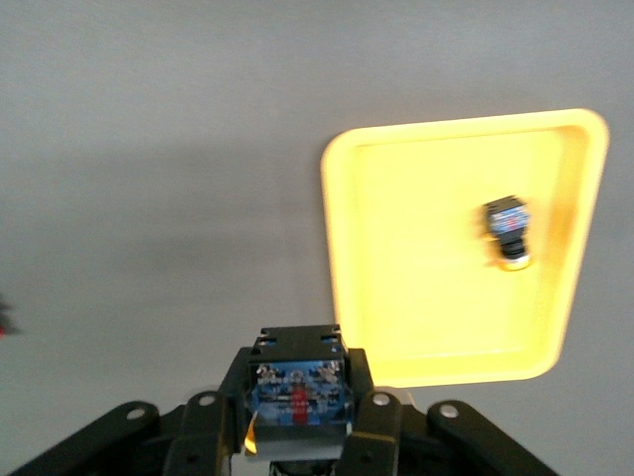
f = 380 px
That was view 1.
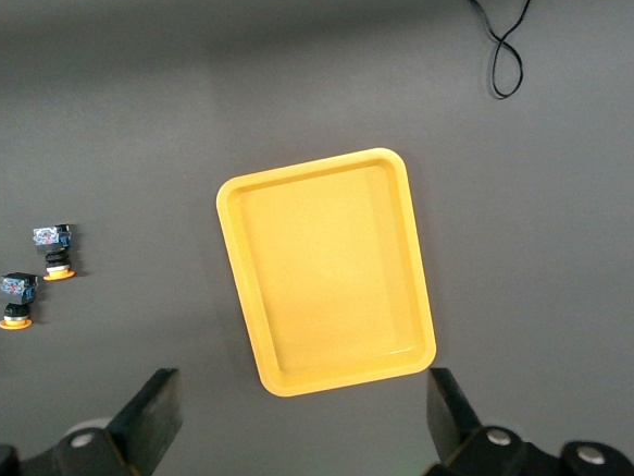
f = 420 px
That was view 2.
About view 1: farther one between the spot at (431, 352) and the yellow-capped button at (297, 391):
The spot at (431, 352).
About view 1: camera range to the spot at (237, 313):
48 centimeters.
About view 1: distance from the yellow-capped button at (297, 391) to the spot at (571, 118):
36 centimeters.
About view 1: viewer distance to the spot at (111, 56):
35 centimeters.
